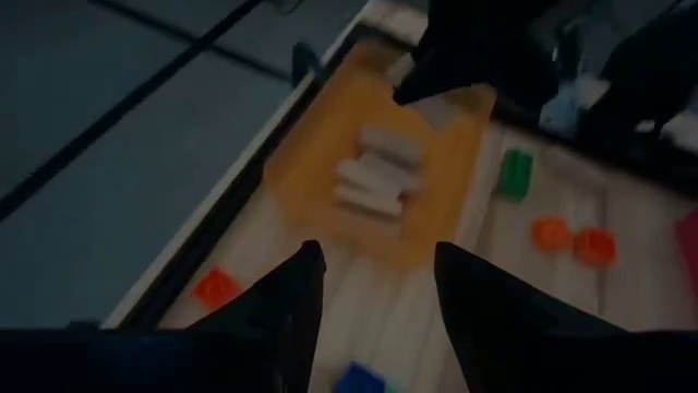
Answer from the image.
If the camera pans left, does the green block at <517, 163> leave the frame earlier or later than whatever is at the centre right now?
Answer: Earlier.
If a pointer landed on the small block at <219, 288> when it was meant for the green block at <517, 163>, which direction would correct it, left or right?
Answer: Right.
